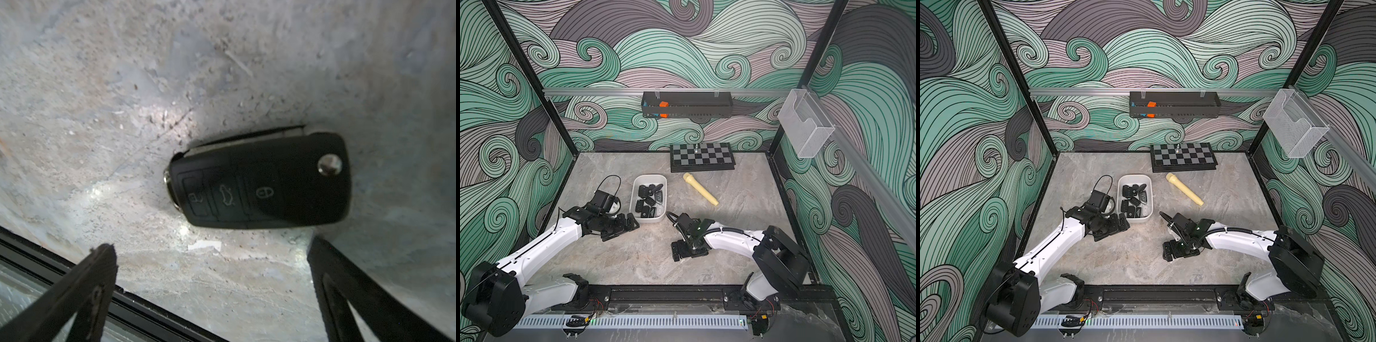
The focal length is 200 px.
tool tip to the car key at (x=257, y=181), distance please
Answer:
approx. 2.1 inches
